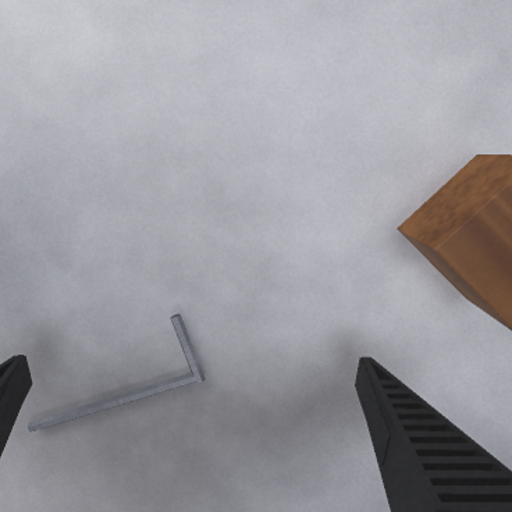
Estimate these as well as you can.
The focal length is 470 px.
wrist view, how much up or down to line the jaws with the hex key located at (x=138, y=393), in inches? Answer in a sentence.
Nudge it 1.2 in down.
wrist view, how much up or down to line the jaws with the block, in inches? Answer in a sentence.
Nudge it 1.9 in up.
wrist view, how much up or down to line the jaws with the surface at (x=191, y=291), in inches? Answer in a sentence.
Nudge it 0.3 in up.
